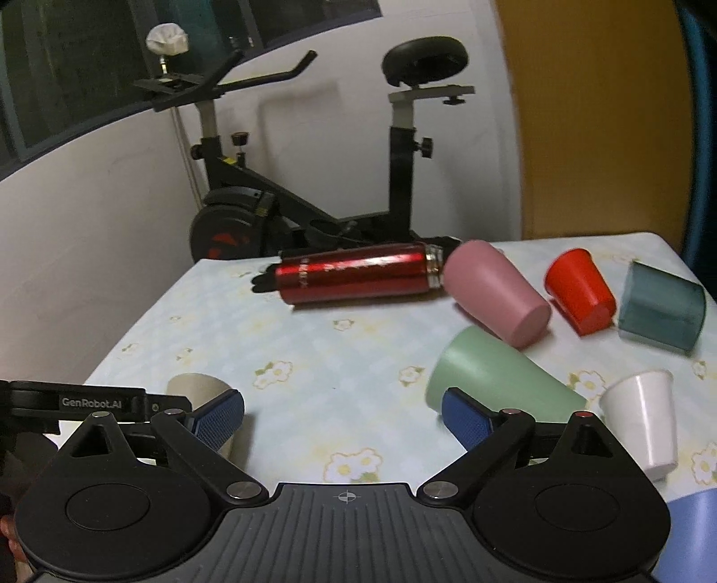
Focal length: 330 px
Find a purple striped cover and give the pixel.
The camera can't see the purple striped cover from here.
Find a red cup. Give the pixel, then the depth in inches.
<580, 292>, 10.0 inches
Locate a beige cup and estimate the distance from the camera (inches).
<197, 388>, 10.3 inches
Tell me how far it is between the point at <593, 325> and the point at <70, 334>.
My estimate is 47.8 inches.
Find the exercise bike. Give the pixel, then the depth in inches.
<287, 200>, 36.5 inches
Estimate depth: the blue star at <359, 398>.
I don't see any blue star in this image.
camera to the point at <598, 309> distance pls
It's 9.5 inches away.
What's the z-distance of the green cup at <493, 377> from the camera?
Maybe 7.8 inches.
